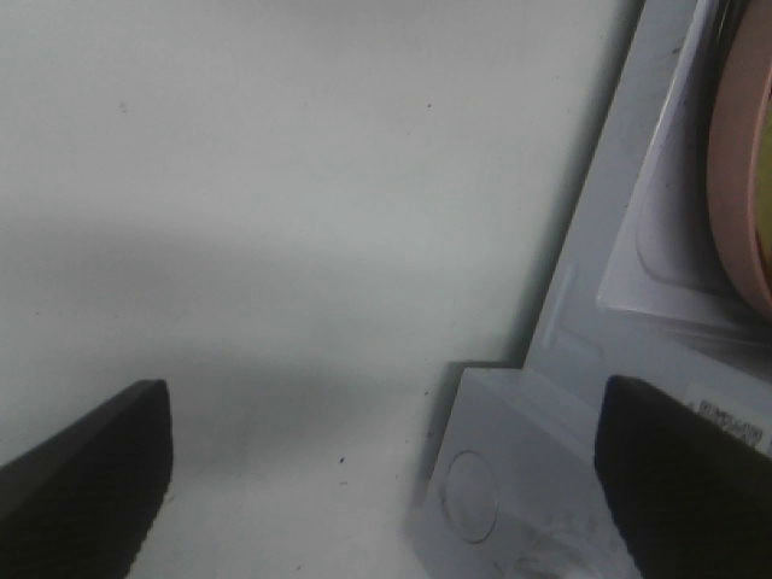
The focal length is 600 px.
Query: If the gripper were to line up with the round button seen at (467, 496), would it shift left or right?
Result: Should be right.
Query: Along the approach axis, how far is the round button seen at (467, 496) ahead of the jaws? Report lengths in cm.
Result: 10.7 cm along the approach axis.
